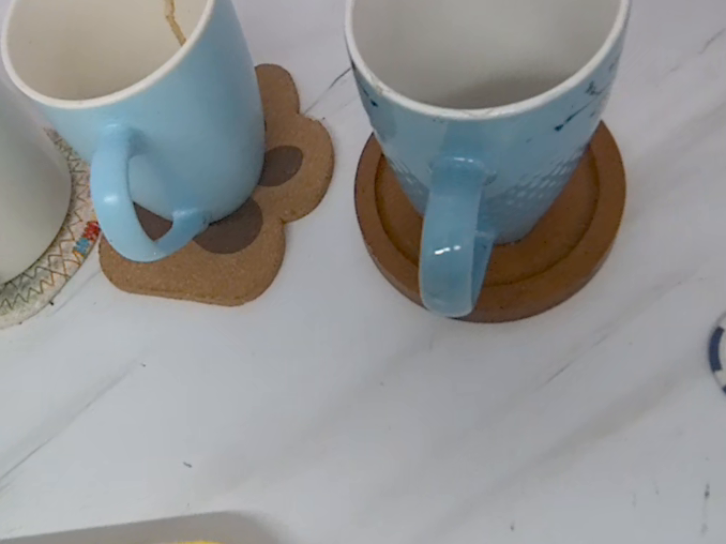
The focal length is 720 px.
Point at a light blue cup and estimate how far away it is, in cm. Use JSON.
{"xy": [125, 50], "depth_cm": 30.8}
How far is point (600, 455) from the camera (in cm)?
25.6
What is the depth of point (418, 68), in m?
0.261
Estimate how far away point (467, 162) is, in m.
0.211
